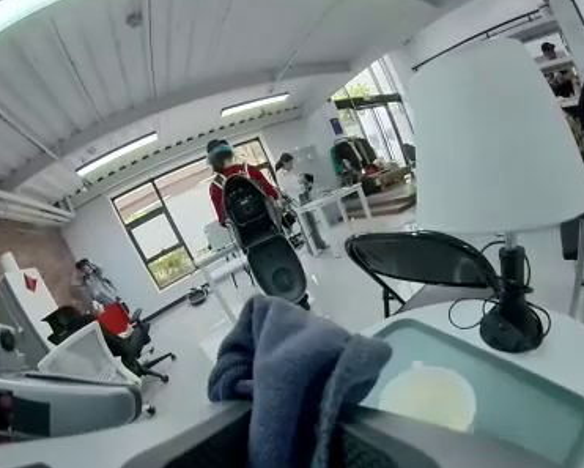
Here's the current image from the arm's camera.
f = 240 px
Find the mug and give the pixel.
x=428, y=396
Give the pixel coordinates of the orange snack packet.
not in this picture
